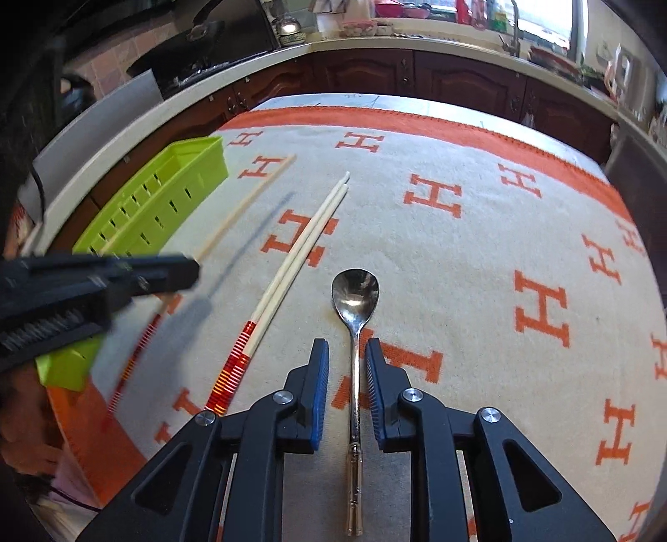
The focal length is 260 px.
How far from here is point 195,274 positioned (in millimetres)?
129

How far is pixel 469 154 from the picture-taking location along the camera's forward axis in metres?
0.22

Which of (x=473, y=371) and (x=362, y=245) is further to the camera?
(x=362, y=245)

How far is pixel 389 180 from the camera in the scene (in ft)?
0.67

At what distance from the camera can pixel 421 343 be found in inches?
5.06

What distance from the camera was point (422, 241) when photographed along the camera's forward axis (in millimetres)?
165

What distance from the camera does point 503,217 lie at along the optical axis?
0.562 ft

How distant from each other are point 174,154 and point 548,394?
441 mm

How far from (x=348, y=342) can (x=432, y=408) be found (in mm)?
69

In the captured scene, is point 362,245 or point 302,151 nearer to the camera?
point 362,245

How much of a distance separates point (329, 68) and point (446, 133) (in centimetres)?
72.4

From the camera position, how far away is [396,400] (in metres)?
0.08

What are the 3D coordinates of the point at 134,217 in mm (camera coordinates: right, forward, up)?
(-175, 153, 58)

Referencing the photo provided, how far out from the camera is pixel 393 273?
0.505 ft

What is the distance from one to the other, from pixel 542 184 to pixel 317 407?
0.29 metres

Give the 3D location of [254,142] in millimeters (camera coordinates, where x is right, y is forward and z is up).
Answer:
(-121, 285, 191)

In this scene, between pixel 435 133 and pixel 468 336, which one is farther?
pixel 435 133
